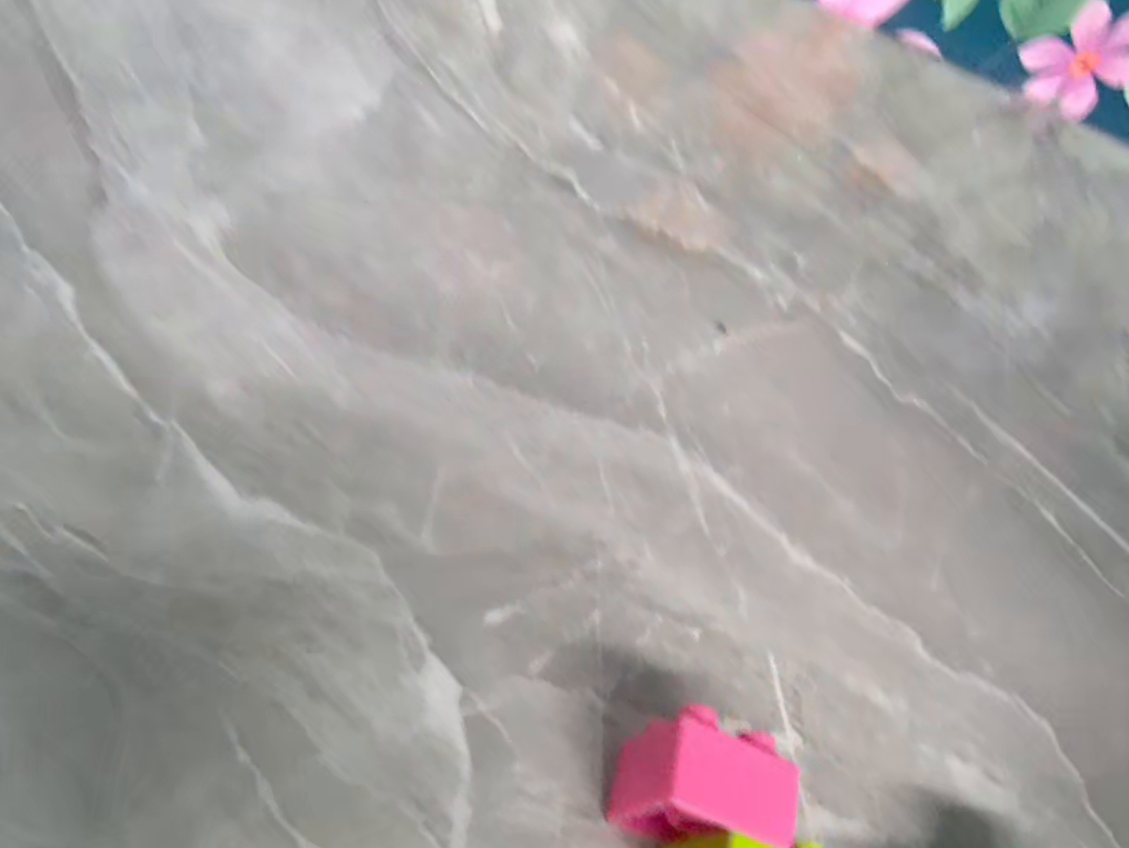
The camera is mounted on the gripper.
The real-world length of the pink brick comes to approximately 4.1cm.
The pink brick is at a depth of 20.4cm.
